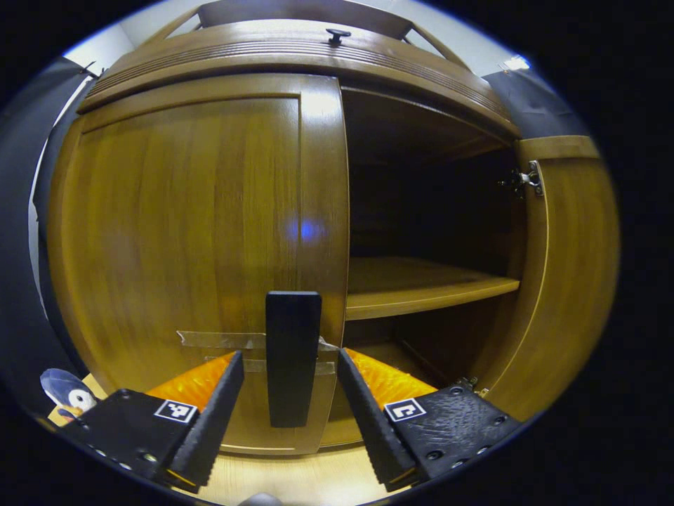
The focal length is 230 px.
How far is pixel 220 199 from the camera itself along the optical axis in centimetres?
12.4

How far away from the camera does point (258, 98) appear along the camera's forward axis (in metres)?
0.121

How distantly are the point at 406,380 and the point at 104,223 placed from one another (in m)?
0.229

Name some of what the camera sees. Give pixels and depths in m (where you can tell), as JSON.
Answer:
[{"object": "penguin toy", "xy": [69, 397]}, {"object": "inner shelf", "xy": [424, 285], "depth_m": 0.225}]

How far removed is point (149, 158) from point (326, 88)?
0.147m

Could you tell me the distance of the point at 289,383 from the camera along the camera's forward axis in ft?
0.403

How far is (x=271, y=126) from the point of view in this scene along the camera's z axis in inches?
5.02

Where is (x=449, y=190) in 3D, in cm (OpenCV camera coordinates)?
(21.4, -12.8, 36.7)

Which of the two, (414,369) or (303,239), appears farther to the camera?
(414,369)

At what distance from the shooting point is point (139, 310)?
113 millimetres

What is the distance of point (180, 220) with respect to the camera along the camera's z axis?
0.387 ft

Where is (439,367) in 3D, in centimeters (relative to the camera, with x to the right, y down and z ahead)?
(22.1, 25.8, 37.0)

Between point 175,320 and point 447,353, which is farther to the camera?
point 447,353

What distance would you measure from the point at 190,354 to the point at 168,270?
0.254ft

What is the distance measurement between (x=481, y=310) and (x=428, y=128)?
0.303 metres

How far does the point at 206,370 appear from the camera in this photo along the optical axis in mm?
96

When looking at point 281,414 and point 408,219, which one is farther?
point 408,219

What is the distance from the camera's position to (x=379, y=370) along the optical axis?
10.7cm
